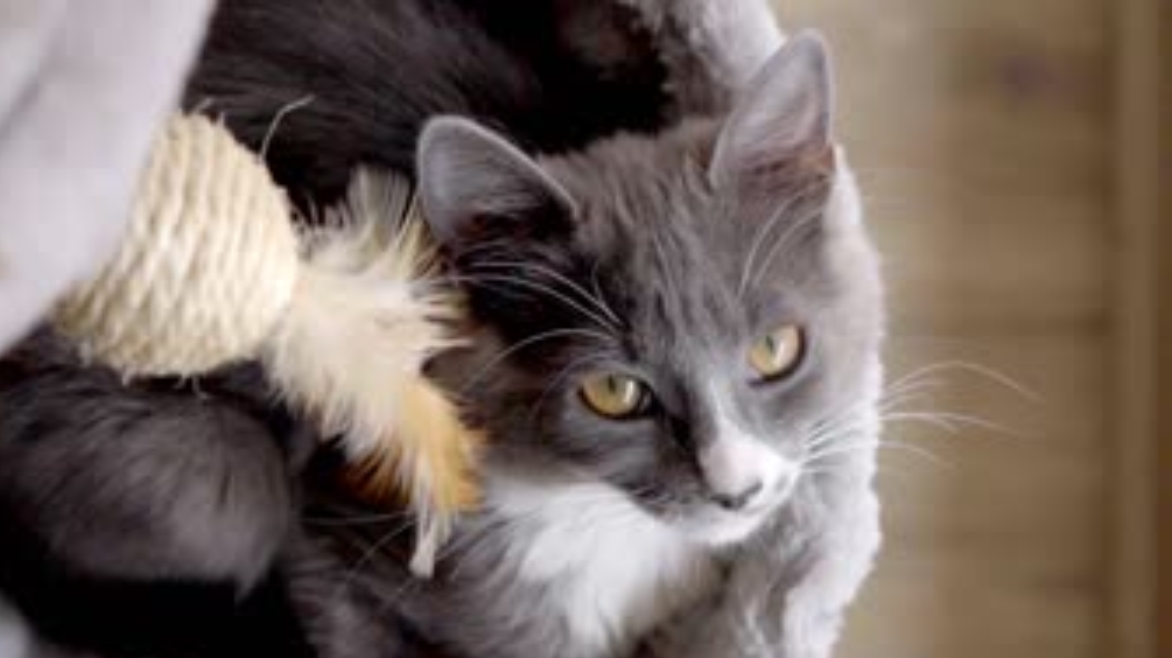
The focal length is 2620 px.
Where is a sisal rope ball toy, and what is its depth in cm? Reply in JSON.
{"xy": [288, 313], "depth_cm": 68.8}
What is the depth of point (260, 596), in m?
0.863
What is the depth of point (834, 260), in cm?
79.8
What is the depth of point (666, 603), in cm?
83.5
